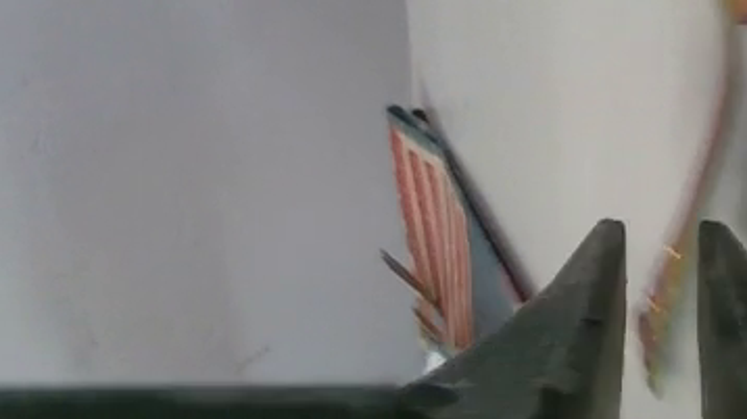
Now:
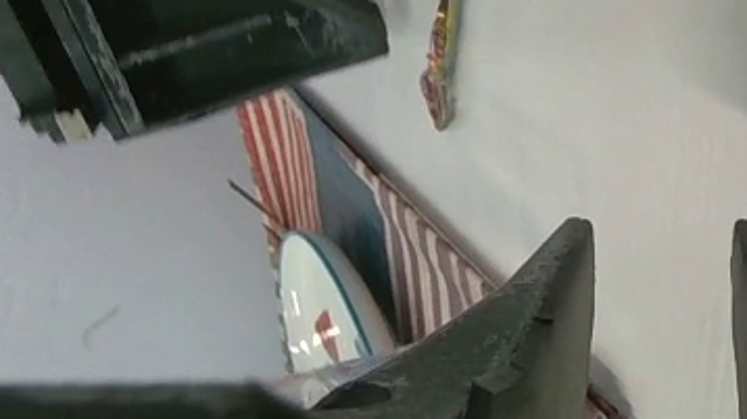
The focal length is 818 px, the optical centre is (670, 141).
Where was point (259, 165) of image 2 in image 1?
[413, 230]
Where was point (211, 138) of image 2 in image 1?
[370, 176]
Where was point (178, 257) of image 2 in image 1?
[328, 295]
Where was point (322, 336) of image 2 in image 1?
out of view
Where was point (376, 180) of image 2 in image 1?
hidden
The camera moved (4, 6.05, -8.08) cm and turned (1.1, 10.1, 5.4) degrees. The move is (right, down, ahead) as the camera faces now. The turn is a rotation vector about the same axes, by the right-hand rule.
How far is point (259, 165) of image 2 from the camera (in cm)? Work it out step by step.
Same point in image 1: (413, 230)
Lens distortion: small
Corrected for the turn = (413, 230) rotated by (-1.1, -10.1, -5.4) degrees = (254, 286)
Parallax in y = 286 − 165 = 121 px
Pixels from centre = 286 − 141 = 145 px
Depth = (focal length × move down − pixels from centre × move ahead) ÷ parallax = (818 × 6.05 − 145 × (-8.08)) ÷ 121 = (4948.9 − (-1171.6)) ÷ 121 = 6120.5 ÷ 121 = 50.6 cm
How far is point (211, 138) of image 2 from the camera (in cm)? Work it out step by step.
Same point in image 1: (370, 176)
Lens distortion: small
Corrected for the turn = (370, 176) rotated by (-1.1, -10.1, -5.4) degrees = (199, 233)
Parallax in y = 233 − 138 = 95 px
Pixels from centre = 233 − 141 = 92 px
Depth = (focal length × move down − pixels from centre × move ahead) ÷ parallax = (818 × 6.05 − 92 × (-8.08)) ÷ 95 = (4948.9 − (-743.36)) ÷ 95 = 5692.26 ÷ 95 = 59.9 cm
